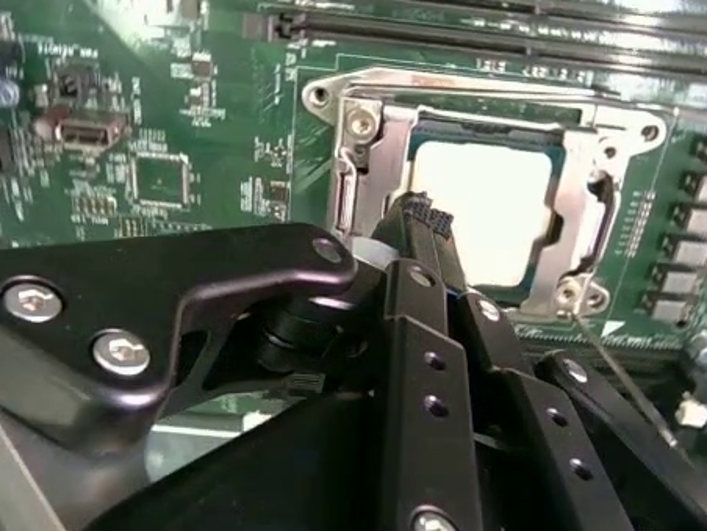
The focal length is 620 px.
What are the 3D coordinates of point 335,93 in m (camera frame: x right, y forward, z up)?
(-0.005, 0.170, 0.047)

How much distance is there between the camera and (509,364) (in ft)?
0.366

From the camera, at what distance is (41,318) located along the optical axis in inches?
2.84

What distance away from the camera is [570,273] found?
0.191m

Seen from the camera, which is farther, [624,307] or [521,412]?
[624,307]

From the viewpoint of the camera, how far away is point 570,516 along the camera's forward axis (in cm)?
7.5

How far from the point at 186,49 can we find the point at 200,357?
101 millimetres

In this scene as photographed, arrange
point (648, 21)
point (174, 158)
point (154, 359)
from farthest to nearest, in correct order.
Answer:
point (174, 158) → point (648, 21) → point (154, 359)

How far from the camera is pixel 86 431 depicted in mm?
69

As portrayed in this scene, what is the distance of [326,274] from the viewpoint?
10.9cm

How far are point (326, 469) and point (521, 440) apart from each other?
1.24 inches

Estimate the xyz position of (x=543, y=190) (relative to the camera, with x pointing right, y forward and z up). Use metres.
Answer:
(0.054, 0.175, 0.021)

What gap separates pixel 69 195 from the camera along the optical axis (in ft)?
0.617

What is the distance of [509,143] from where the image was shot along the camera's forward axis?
170 mm

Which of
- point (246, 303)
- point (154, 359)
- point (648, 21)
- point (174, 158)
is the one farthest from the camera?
point (174, 158)

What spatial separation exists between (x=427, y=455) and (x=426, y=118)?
0.115 metres

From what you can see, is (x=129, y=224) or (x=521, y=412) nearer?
(x=521, y=412)

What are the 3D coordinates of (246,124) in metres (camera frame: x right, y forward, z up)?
(-0.030, 0.176, 0.040)

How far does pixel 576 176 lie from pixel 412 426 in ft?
0.379

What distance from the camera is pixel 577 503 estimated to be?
0.077 meters

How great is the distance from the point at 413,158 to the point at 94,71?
0.091 m

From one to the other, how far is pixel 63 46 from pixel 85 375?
5.18 inches

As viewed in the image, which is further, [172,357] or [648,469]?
[648,469]
